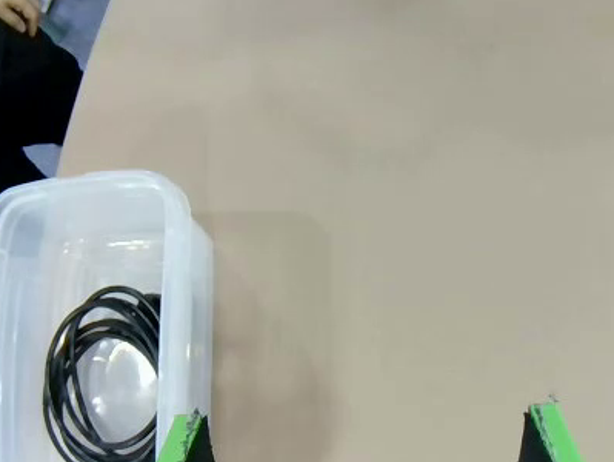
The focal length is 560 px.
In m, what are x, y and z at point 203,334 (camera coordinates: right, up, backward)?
(-0.088, -0.086, -0.461)

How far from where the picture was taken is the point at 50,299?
0.519 meters

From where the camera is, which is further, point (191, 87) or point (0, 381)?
point (191, 87)

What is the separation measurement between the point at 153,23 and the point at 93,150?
0.163 m

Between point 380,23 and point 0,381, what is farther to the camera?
point 380,23

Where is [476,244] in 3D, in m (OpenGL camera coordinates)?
(0.141, -0.010, -0.450)

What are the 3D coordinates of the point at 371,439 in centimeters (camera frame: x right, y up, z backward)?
(5.1, -17.0, -43.0)

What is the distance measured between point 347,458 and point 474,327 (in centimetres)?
15.1

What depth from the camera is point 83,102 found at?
1.986 feet

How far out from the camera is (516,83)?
0.478 m

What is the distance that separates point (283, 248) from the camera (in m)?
0.492

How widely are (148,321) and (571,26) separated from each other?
0.480 metres

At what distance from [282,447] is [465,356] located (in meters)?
0.172

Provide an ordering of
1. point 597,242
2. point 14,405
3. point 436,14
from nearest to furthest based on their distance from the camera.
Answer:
point 597,242 < point 14,405 < point 436,14

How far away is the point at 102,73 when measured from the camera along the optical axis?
61.0 cm

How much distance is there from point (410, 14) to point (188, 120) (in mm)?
247

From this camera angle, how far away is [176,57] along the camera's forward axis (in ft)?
1.916

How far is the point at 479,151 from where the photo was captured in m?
0.470

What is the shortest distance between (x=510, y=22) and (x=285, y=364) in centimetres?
38.6

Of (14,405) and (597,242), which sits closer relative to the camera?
(597,242)

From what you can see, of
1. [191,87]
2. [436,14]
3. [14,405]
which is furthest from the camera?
[191,87]

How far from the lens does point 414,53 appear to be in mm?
511

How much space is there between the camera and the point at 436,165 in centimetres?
47.7
